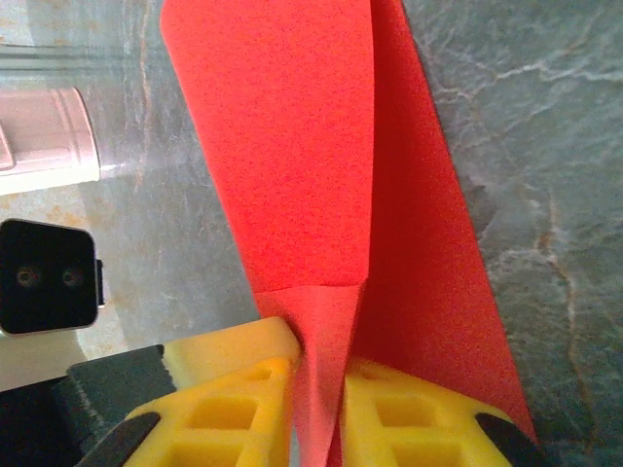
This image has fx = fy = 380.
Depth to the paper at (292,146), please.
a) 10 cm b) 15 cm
a)
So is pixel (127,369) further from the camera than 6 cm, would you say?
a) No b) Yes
b)
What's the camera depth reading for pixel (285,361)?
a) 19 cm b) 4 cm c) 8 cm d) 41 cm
c)
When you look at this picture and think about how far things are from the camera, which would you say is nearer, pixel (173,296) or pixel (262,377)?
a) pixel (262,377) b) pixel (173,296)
a)
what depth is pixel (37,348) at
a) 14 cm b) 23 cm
a)
